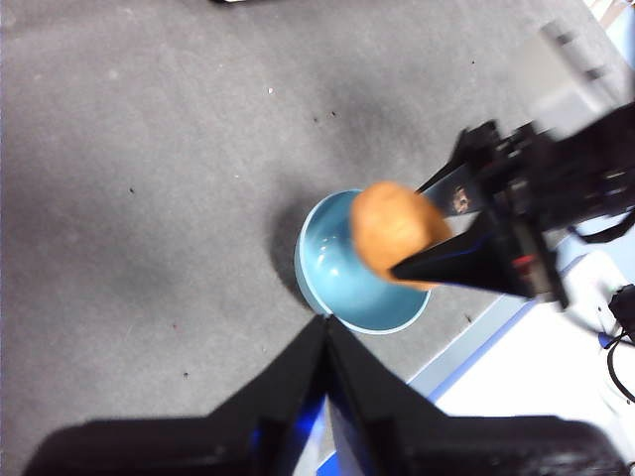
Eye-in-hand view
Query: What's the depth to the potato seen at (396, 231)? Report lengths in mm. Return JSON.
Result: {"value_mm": 283}
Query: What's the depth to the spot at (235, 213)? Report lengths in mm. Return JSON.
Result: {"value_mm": 382}
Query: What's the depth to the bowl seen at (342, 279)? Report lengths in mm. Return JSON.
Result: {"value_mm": 399}
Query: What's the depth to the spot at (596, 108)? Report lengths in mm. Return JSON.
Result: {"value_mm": 229}
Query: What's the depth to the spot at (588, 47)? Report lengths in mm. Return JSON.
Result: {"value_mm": 732}
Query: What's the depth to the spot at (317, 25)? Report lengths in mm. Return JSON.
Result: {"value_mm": 495}
